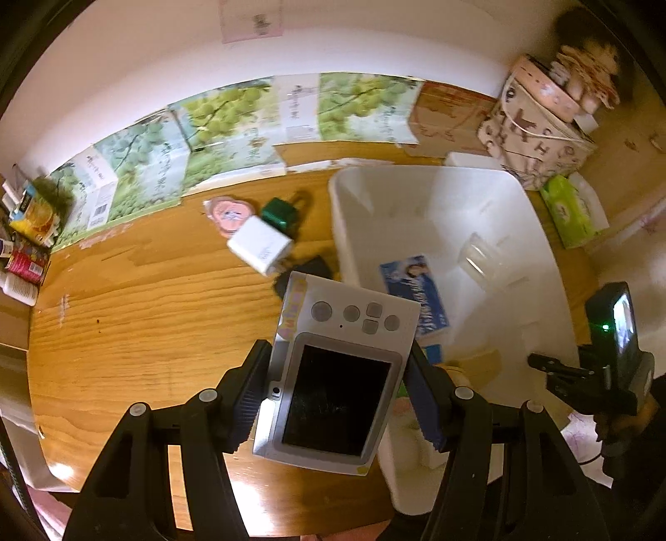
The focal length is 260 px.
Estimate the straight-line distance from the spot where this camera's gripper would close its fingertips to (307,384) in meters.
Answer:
0.038

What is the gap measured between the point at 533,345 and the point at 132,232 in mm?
568

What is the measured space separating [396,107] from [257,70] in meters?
0.221

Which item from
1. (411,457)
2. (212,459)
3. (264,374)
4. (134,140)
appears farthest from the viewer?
(134,140)

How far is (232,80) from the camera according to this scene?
0.788 ft

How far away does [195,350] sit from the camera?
9.49 inches

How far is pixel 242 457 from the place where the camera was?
20.7cm

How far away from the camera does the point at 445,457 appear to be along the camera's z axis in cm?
19.7

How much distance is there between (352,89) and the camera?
0.295 meters

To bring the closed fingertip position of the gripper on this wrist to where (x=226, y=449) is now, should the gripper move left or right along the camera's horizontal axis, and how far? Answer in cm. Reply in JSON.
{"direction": "left", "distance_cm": 3.3}

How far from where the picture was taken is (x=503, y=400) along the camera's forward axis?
0.241m

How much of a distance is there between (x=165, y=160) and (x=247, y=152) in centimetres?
14.7

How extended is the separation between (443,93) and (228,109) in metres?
0.334

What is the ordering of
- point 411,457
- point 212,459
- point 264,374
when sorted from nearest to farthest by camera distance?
point 212,459 < point 264,374 < point 411,457

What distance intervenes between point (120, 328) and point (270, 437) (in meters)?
0.284

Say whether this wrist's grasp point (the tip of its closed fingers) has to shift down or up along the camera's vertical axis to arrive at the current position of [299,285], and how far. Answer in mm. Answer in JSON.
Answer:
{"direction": "up", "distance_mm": 32}

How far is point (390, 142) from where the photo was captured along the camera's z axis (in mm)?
354

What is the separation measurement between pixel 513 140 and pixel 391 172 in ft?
0.913

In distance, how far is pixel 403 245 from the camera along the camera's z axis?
295 mm

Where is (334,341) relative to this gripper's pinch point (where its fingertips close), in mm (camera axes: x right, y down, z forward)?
(0, -10, -34)

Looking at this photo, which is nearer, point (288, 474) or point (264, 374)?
point (264, 374)

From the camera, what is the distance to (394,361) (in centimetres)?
9.6

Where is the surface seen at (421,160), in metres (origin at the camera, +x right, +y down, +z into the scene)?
(0.135, -0.181, 0.349)

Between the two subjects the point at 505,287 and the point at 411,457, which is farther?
the point at 505,287

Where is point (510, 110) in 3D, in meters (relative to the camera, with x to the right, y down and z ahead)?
(0.288, -0.271, 0.273)

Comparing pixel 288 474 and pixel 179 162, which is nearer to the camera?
pixel 288 474

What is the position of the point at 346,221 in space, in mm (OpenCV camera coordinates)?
(15, -64, 289)
